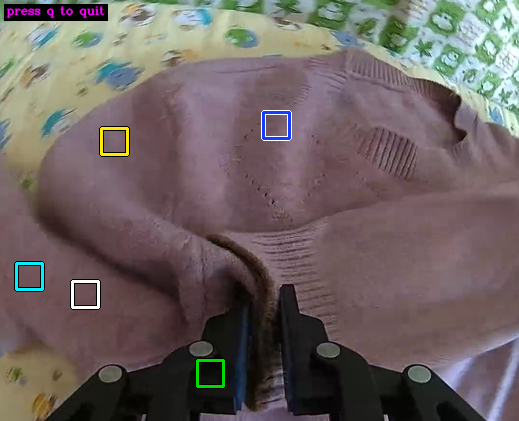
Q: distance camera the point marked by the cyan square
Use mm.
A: about 111 millimetres
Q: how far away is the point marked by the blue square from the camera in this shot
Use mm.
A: about 171 millimetres
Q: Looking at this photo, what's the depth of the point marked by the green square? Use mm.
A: about 68 millimetres
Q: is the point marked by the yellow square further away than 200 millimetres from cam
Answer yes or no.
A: no
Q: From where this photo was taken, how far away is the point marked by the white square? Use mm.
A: about 116 millimetres
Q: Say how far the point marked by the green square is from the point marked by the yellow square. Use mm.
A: about 134 millimetres
